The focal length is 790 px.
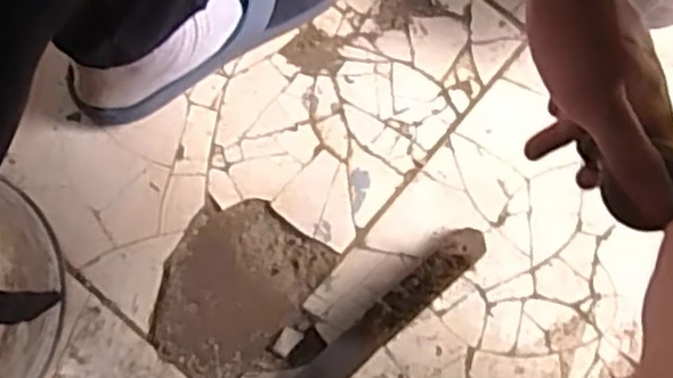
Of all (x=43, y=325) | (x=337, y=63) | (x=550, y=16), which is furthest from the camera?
(x=337, y=63)

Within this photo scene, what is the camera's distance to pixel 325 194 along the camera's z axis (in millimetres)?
676

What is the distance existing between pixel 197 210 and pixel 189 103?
0.296 ft

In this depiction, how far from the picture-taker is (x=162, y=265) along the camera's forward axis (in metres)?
0.665

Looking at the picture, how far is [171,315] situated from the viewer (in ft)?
2.179

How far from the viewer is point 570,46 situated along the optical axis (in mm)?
329

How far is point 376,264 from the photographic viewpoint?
669 millimetres

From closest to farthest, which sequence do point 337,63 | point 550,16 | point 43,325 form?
point 550,16, point 43,325, point 337,63

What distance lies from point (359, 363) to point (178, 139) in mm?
237

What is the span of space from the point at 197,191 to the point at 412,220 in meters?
0.181

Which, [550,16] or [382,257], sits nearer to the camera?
[550,16]

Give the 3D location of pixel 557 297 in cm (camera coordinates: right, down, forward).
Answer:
(18.6, 9.1, 66.4)

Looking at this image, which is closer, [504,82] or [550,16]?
[550,16]

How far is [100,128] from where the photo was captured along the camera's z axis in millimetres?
669

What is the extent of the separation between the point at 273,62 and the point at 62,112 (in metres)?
0.177

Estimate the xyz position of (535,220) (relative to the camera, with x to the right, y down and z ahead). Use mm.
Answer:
(170, 27, 670)

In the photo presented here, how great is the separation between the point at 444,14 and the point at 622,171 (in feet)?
1.264

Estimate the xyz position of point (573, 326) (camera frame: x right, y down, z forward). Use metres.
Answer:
(0.198, 0.114, 0.661)

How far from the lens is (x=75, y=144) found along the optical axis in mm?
666

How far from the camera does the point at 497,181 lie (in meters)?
0.672

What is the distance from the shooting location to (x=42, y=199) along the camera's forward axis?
66.1cm

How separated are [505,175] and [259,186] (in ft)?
0.690

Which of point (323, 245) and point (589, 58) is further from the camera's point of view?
point (323, 245)
